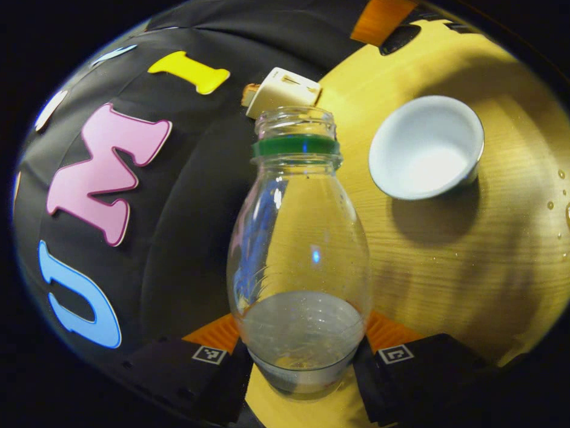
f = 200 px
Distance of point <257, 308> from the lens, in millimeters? 74
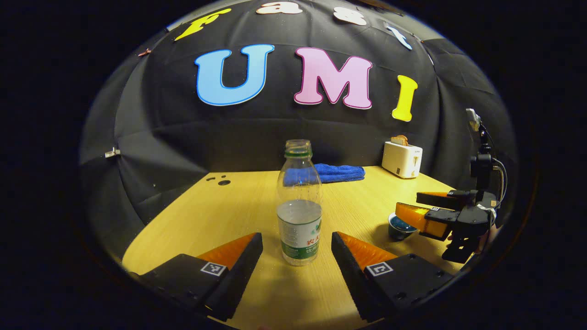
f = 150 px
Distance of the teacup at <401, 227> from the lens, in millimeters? 208
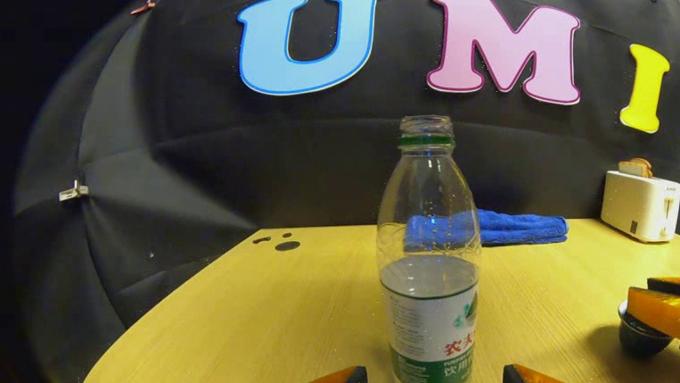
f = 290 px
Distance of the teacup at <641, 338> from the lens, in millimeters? 103
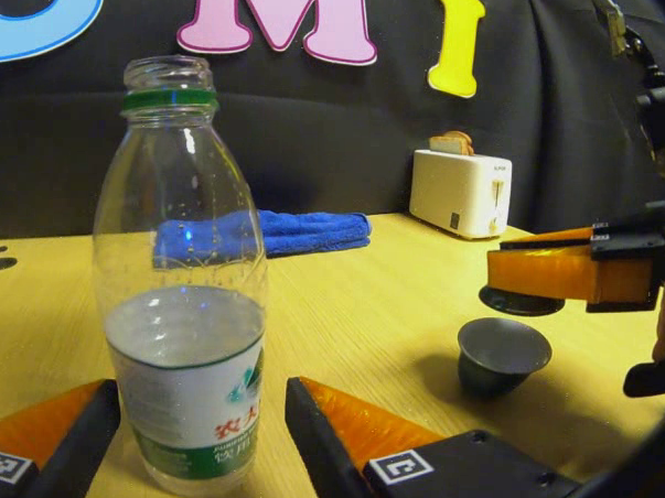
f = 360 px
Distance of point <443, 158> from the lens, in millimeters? 650
